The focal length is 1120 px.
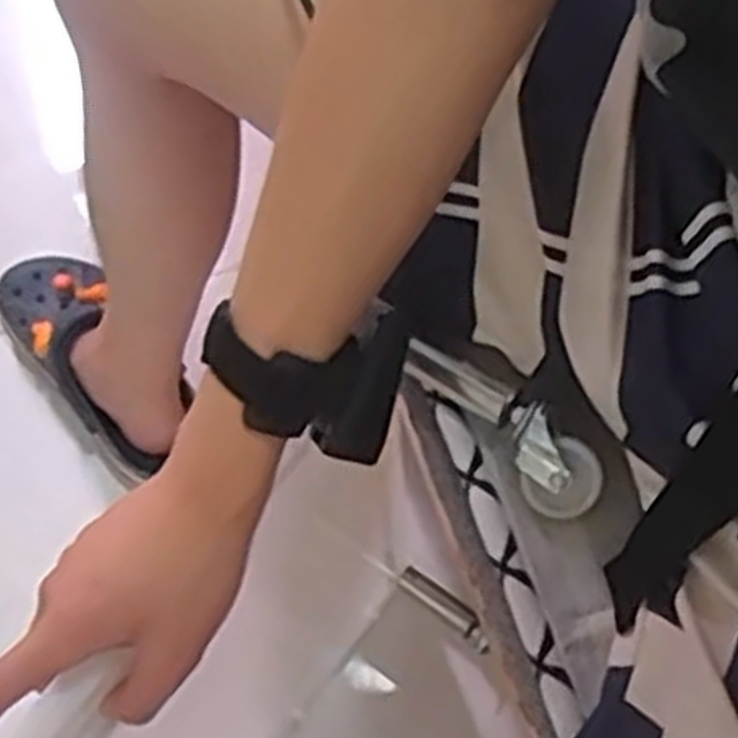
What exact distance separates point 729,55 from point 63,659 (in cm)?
34.7

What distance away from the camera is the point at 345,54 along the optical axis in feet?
1.290

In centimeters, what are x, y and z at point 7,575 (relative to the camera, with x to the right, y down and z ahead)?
(-29.0, 16.5, 93.1)

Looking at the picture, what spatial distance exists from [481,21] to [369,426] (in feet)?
0.614

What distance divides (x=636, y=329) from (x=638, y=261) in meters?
0.031

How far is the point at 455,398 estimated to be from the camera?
561 millimetres

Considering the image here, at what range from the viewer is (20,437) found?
988 mm

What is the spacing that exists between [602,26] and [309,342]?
0.686ft

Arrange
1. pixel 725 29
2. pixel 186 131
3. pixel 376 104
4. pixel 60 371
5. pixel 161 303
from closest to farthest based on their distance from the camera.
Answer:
1. pixel 725 29
2. pixel 376 104
3. pixel 186 131
4. pixel 161 303
5. pixel 60 371

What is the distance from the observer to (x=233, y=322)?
44.4 cm

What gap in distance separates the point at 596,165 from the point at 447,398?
0.144 meters

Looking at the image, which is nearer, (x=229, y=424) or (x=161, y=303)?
(x=229, y=424)

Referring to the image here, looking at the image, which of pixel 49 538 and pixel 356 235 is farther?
pixel 49 538

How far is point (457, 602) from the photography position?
87.3 centimetres

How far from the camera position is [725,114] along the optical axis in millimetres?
380

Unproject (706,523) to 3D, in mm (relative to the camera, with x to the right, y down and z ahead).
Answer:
(131, 60, 433)

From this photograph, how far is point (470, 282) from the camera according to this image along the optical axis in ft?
1.772

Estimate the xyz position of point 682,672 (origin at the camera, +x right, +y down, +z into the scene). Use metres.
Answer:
(0.122, 0.117, 0.436)

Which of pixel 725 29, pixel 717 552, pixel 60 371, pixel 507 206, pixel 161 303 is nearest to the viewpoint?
pixel 725 29

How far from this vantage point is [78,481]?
3.189 ft

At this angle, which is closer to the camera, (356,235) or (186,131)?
(356,235)

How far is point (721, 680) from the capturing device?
0.421 metres

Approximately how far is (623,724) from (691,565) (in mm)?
68
